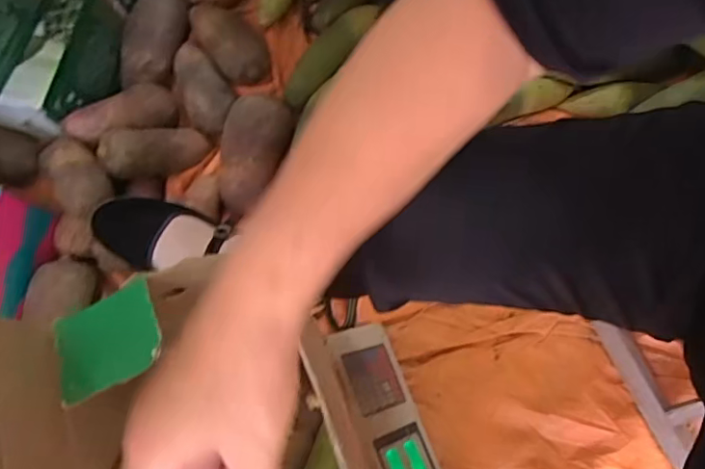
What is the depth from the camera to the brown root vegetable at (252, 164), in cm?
72.8
